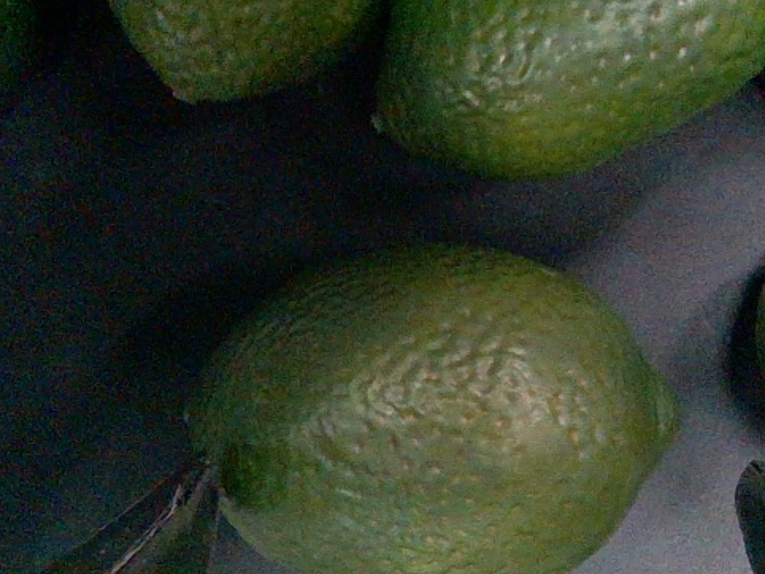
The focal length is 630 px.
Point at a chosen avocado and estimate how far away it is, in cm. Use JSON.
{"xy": [434, 417], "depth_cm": 9.2}
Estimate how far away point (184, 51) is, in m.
0.111
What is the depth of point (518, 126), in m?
0.105
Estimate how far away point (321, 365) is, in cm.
9.8
